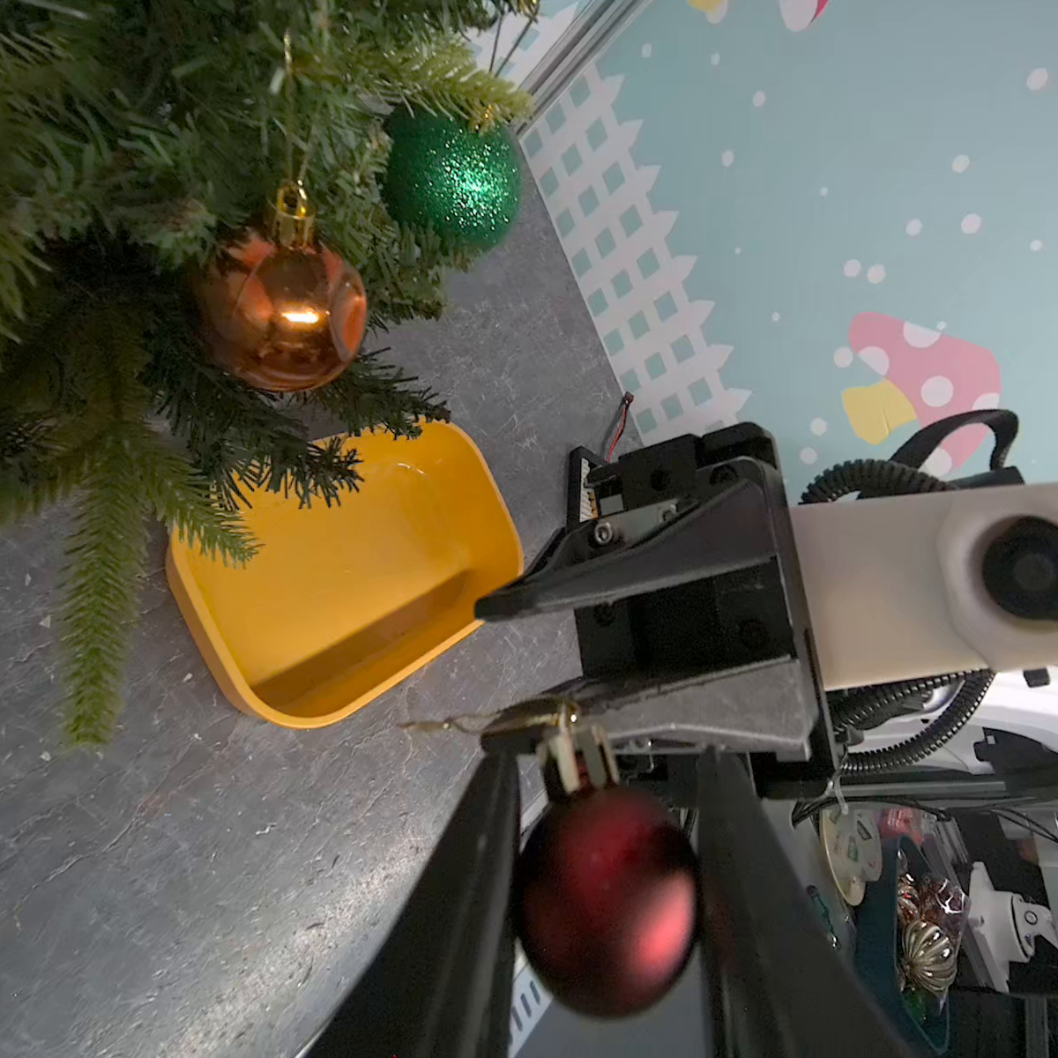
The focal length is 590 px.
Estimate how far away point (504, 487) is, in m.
0.636
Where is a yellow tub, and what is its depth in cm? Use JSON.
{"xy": [356, 592], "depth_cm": 47.3}
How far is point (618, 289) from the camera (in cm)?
87.2
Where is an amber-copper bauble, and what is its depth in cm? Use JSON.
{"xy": [279, 295], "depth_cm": 15.8}
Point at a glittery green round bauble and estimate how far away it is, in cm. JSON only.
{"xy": [450, 182], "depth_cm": 21.8}
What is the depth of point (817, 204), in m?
0.698
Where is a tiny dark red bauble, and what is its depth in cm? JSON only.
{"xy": [603, 887], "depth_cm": 7.7}
